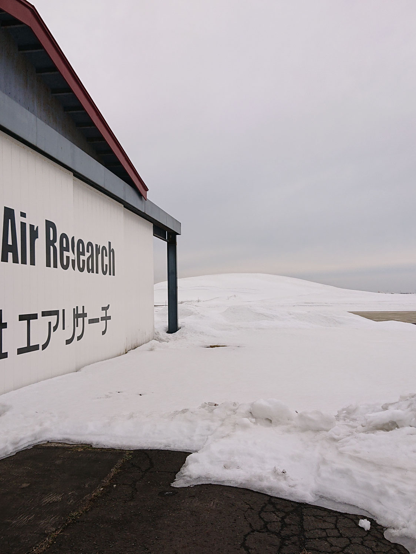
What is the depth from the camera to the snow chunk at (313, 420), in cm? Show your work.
Edge pixels: (295, 420), (335, 421)
Actual size across the view: about 40.4 cm
Apparent size = sqrt((335 - 295)^2 + (421 - 420)^2) = 40 px
Focal length: about 410 px
Distance from the camera = focal length * actual size / apparent size = 410 * 40.4 / 40 = 414.1 cm
